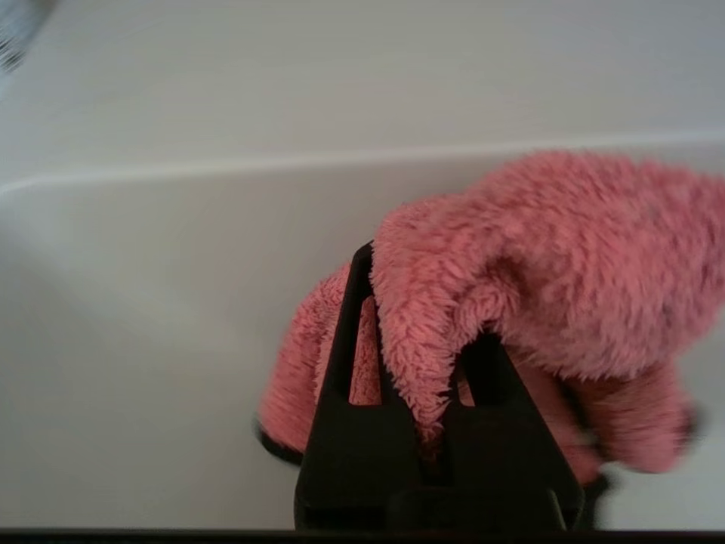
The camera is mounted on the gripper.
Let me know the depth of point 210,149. roughly 18.1 centimeters
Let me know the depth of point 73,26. roughly 23.5 centimeters
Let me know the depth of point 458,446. roughly 7.5 centimeters
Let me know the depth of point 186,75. roughly 20.7 centimeters
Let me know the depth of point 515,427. roughly 7.7 centimeters
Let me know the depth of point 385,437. roughly 7.5 centimeters
